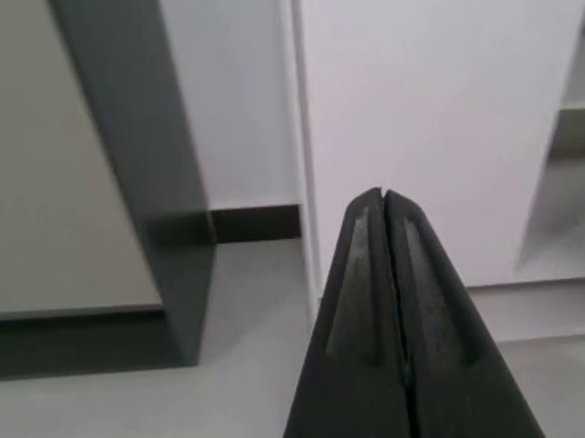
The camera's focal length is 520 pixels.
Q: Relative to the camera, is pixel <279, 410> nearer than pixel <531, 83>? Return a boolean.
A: False
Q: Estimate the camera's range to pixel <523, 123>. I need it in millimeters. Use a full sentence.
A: From where the picture was taken, pixel <523, 123> is about 379mm away.
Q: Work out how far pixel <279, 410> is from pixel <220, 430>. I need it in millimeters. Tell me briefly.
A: Straight-line distance, pixel <279, 410> to pixel <220, 430>: 61mm.
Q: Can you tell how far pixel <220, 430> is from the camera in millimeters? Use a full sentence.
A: The camera's distance to pixel <220, 430> comes out to 524mm.
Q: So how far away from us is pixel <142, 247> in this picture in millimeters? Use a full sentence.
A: From where the picture was taken, pixel <142, 247> is about 462mm away.
